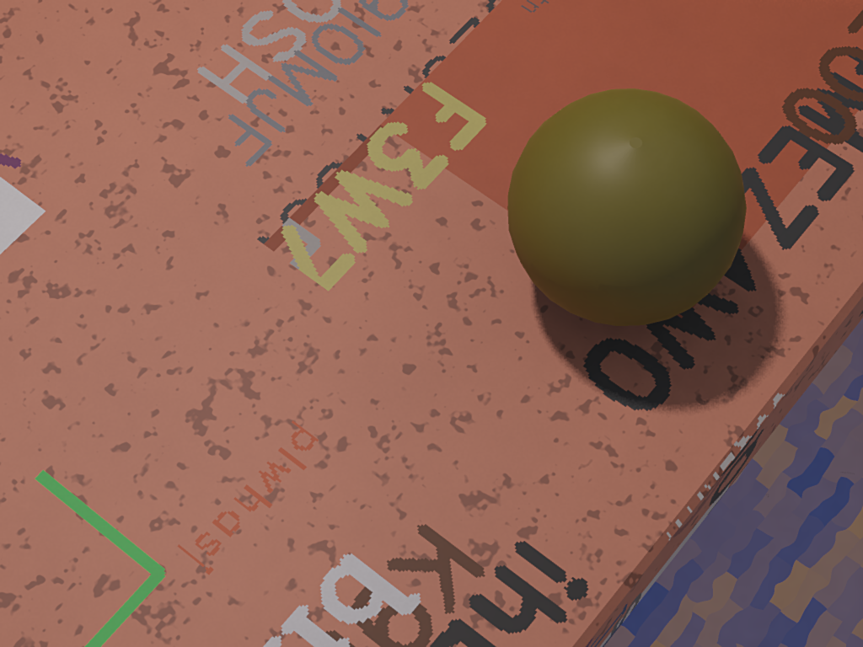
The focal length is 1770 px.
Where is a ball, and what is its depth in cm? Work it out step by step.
Location: (626, 207)
Edge pixels: (507, 207), (746, 207)
Size in the image = 746 − 507 = 239 px
Physical size ≈ 5.5 cm
Distance = focal length × physical size / size in the image = 1770 × 5.5 / 239 = 40.7 cm
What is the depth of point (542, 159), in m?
0.409
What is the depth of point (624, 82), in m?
0.476
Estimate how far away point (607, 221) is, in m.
0.398
